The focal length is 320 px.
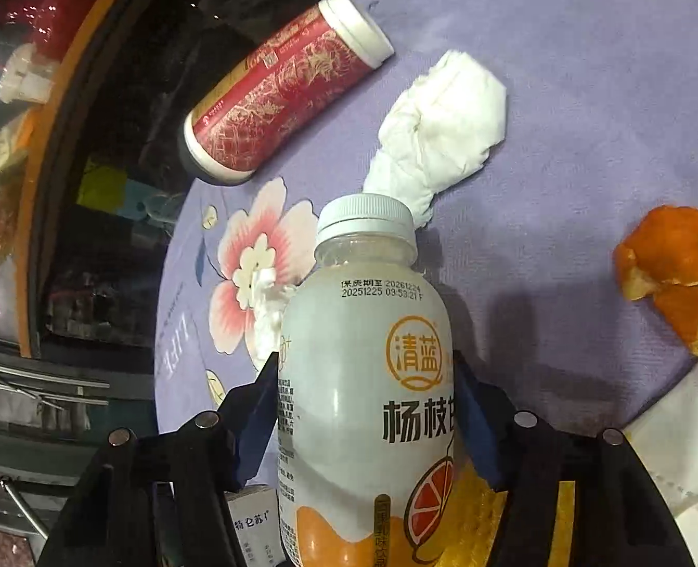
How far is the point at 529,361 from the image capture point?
4.42 inches

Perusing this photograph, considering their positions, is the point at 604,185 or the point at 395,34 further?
the point at 395,34

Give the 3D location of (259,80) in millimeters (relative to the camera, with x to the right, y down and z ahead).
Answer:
(-65, -142, 185)

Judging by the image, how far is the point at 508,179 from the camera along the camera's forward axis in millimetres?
129

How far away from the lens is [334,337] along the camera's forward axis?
0.090m

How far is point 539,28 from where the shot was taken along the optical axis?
11.6 centimetres

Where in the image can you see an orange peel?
(687,278)

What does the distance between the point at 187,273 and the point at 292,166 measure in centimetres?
22.6

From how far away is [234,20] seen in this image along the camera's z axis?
1.472 metres

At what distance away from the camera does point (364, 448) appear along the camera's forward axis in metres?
0.079

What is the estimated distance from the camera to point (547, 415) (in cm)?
10.2

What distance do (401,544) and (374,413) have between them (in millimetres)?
44

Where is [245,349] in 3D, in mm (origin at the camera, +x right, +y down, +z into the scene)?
(-87, 55, 255)

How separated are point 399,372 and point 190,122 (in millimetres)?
244

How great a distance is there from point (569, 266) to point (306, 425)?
0.372 ft

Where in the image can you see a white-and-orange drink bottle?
[365,407]

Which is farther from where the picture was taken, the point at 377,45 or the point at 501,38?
the point at 377,45

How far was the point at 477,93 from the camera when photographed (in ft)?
0.425

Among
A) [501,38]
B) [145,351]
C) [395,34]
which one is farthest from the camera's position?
[145,351]
